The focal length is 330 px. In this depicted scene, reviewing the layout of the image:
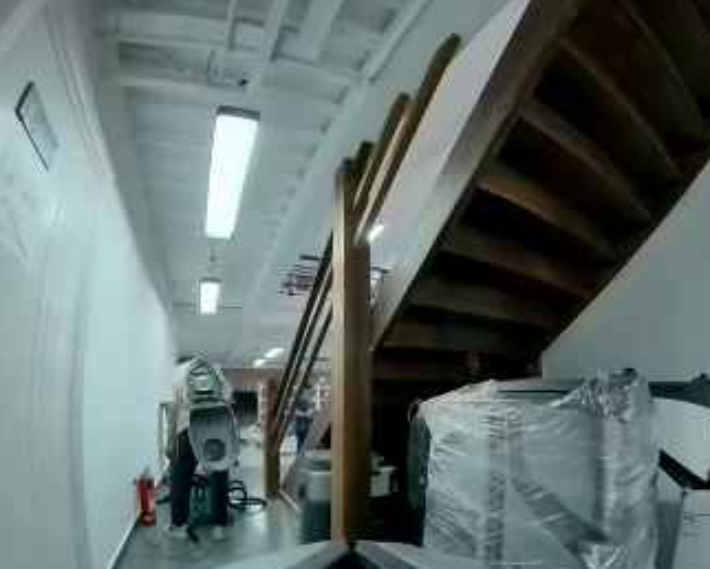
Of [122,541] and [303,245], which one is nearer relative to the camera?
[122,541]

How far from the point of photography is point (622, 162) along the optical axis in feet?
5.252

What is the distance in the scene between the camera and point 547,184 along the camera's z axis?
64.42 inches

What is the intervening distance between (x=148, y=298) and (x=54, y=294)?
7.882 ft

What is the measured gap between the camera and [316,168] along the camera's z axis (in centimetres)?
253.5

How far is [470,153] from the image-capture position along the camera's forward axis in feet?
4.642

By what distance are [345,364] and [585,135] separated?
1.731 m

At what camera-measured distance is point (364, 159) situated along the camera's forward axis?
2244 mm

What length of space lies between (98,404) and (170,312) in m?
3.053

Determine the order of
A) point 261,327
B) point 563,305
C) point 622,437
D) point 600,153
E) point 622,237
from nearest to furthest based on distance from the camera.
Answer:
point 622,437
point 600,153
point 622,237
point 563,305
point 261,327

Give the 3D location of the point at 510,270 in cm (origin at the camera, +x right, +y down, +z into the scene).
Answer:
(83.9, -10.6, 176.7)

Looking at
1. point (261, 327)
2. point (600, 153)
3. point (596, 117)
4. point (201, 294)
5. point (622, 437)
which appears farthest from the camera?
point (261, 327)

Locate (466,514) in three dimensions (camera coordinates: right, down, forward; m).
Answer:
(0.400, 0.774, 0.931)

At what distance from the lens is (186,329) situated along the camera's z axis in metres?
4.634

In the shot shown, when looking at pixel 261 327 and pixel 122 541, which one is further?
pixel 261 327

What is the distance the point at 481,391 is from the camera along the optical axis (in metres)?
1.072

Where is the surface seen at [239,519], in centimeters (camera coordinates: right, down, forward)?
(-117.4, 225.2, 261.6)

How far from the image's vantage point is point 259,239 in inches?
152.63

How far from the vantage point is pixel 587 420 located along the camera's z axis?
791 millimetres

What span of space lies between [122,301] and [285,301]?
9.753 feet

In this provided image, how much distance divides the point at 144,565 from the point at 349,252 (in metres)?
2.579

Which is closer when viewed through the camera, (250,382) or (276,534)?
(276,534)

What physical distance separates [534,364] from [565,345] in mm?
331
